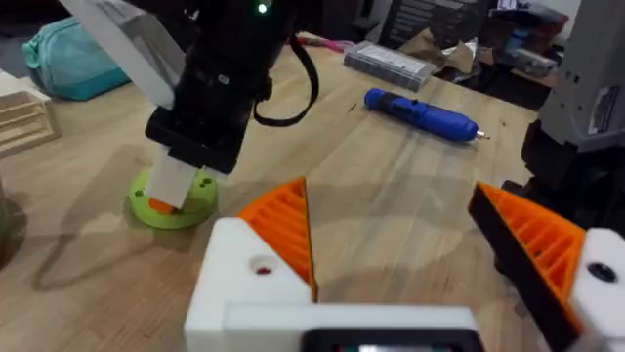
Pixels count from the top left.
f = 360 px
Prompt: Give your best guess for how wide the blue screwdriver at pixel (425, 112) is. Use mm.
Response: About 45 mm across.

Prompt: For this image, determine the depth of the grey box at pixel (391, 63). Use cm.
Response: Roughly 80.1 cm from the viewpoint.

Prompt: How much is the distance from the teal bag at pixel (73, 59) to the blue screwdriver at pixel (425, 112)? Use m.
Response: ~0.544 m

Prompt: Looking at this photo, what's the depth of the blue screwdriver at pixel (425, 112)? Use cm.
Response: Looks like 61.7 cm.

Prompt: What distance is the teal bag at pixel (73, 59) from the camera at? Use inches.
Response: It's roughly 19.3 in from the lens.

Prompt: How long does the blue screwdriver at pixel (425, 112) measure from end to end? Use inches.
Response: Looks like 9.1 in.

